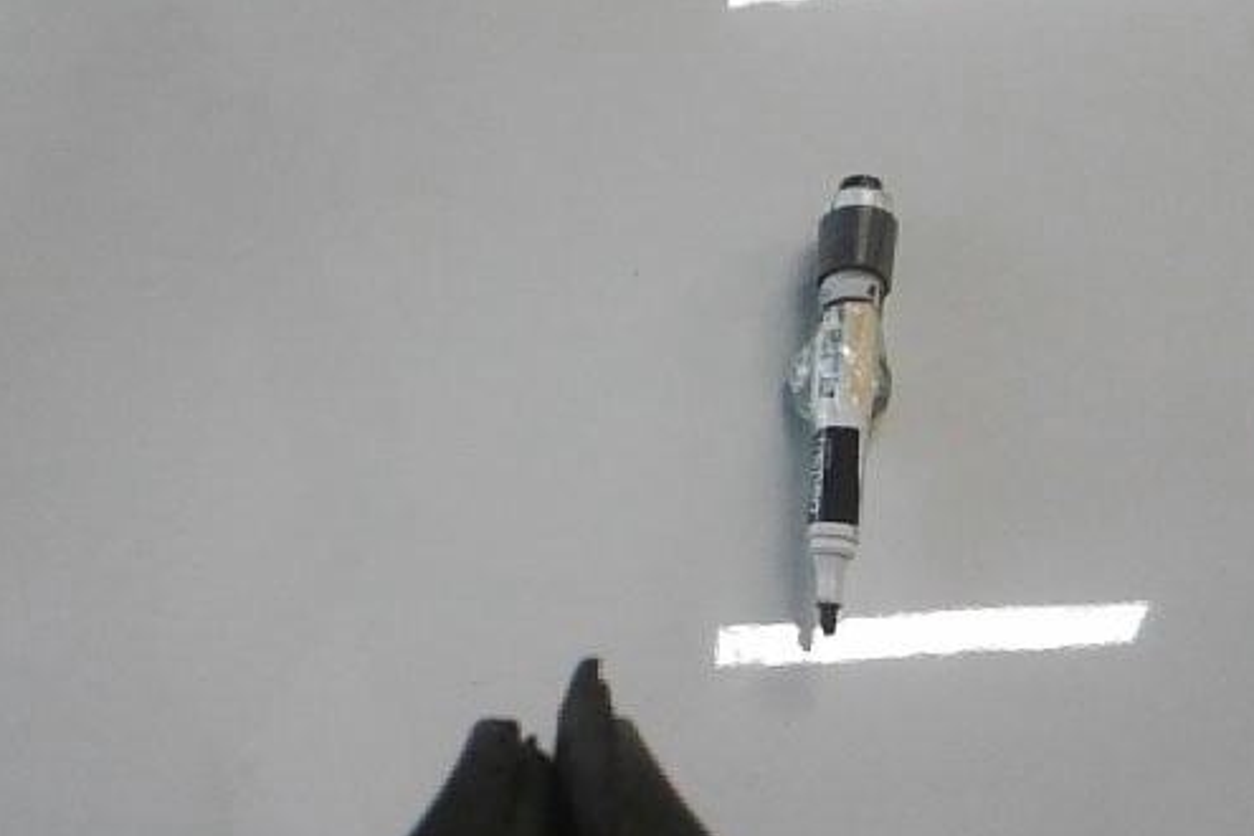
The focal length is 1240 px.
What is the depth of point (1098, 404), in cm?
37.3
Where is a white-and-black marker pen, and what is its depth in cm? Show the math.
Location: (842, 371)
Opposite edges: (808, 543), (879, 180)
Apparent size = sqrt((879 - 808)^2 + (543 - 180)^2) = 370 px
Actual size ≈ 10.7 cm
Depth = focal length * actual size / apparent size = 1240 * 10.7 / 370 = 35.9 cm
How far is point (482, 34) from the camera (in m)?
0.41
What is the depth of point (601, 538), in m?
0.38
